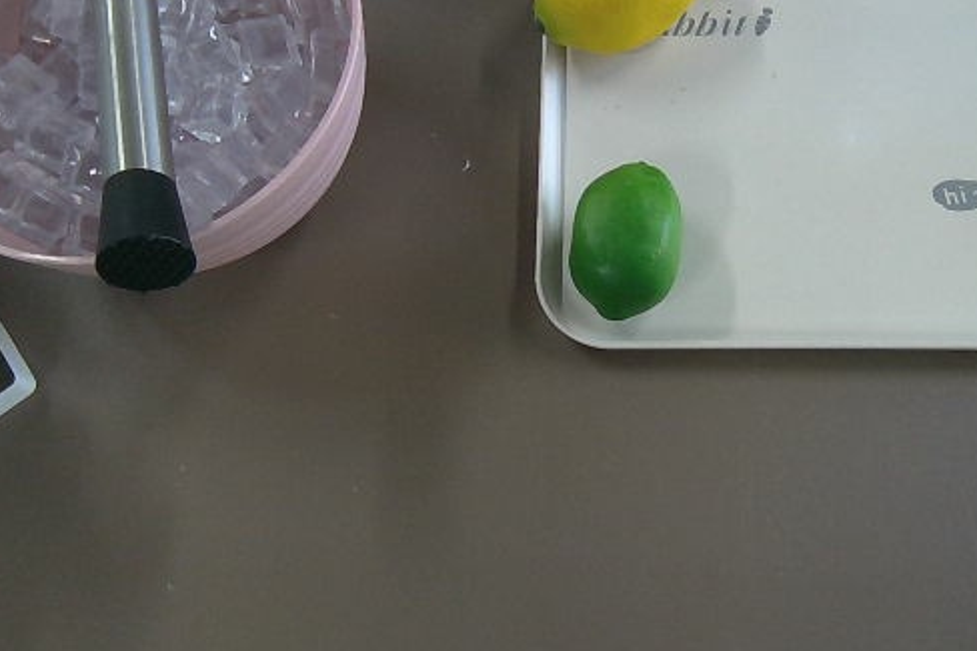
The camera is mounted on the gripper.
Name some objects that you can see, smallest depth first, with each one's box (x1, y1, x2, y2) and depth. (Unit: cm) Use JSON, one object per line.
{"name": "clear ice cube", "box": [12, 182, 76, 252], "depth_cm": 38.7}
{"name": "clear ice cube", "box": [62, 188, 100, 254], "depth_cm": 39.1}
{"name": "green lime", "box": [569, 162, 683, 320], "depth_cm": 39.8}
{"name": "clear ice cube", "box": [176, 78, 248, 142], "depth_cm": 40.0}
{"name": "clear ice cube", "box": [306, 32, 348, 108], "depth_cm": 40.4}
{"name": "clear ice cube", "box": [16, 96, 96, 166], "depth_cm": 40.5}
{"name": "clear ice cube", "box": [34, 44, 80, 104], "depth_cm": 40.8}
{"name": "clear ice cube", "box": [230, 14, 302, 70], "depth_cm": 41.3}

